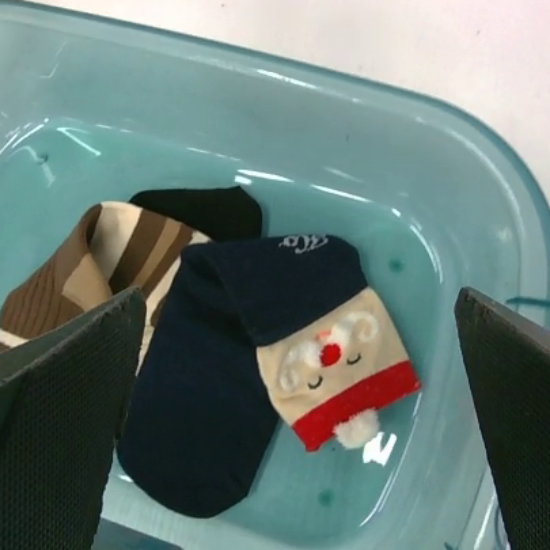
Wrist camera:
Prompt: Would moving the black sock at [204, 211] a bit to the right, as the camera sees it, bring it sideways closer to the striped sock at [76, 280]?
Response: No.

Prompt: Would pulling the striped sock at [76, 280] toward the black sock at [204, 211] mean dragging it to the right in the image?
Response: Yes.

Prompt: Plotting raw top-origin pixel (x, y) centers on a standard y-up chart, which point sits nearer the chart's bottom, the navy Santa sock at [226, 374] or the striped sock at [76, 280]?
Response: The striped sock.

